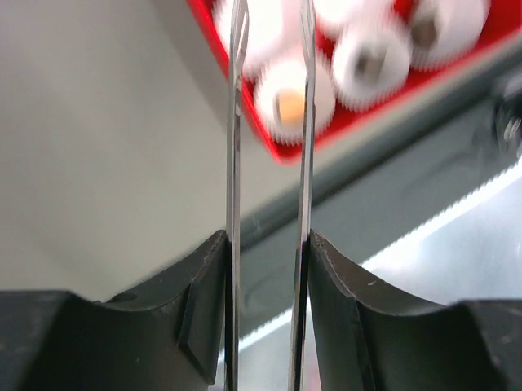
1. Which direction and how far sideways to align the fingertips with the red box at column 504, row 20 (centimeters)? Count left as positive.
-21.1
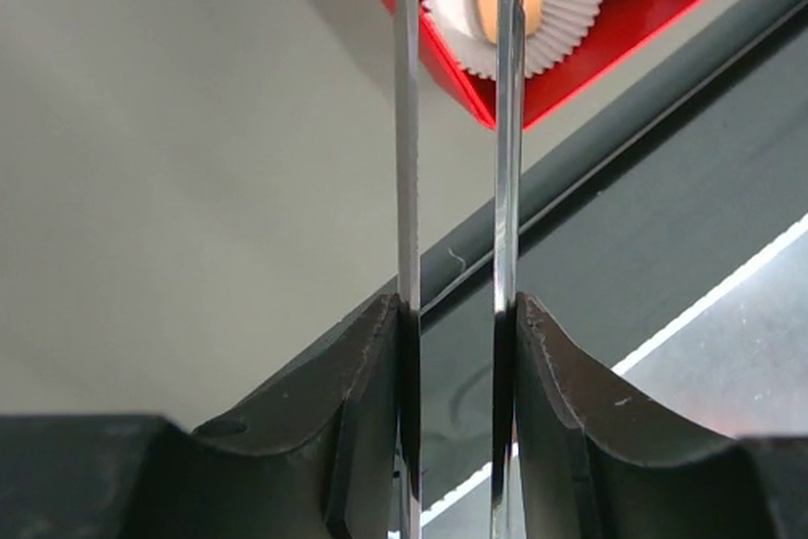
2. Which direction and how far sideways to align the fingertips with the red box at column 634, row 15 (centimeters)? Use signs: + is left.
-7.2
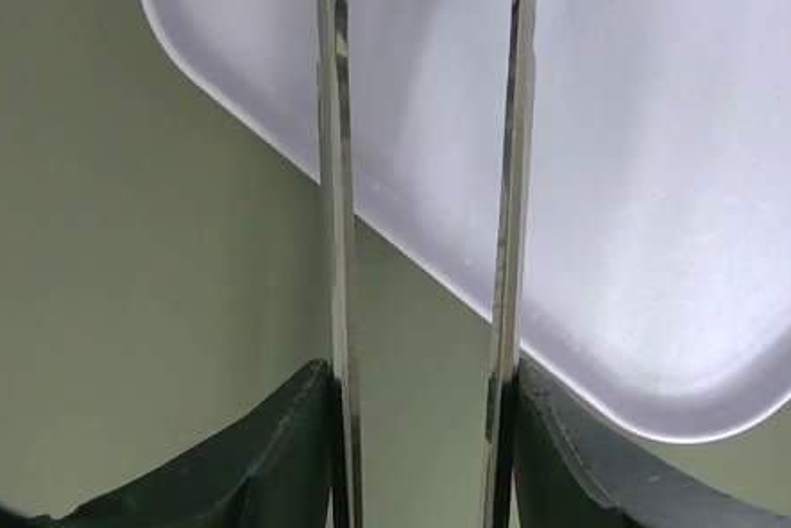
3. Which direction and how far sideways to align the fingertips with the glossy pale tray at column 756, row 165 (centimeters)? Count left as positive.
-9.2
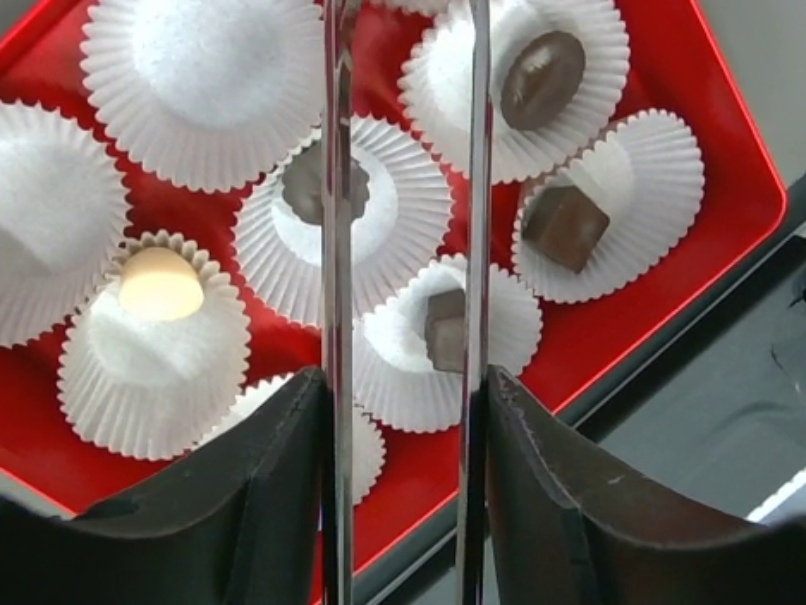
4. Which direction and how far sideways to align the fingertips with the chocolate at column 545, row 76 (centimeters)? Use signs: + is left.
-5.0
